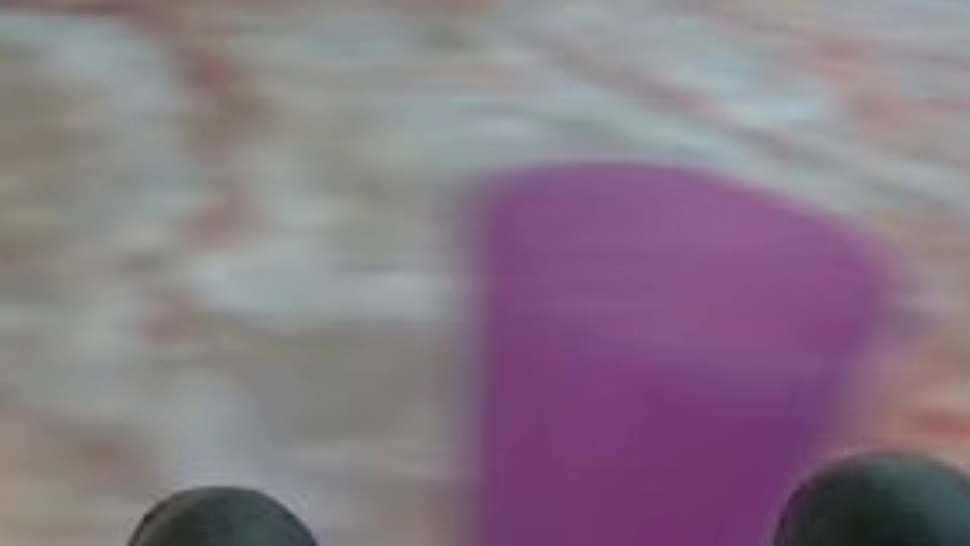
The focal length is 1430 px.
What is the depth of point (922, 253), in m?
0.457
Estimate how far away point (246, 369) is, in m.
0.339
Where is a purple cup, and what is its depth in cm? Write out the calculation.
Location: (611, 498)
Opposite edges: (482, 434), (835, 444)
Apparent size = √((835 − 482)² + (444 − 434)²) = 353 px
True size ≈ 5.6 cm
Depth = focal length × true size / apparent size = 1430 × 5.6 / 353 = 22.7 cm
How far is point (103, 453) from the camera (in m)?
0.305
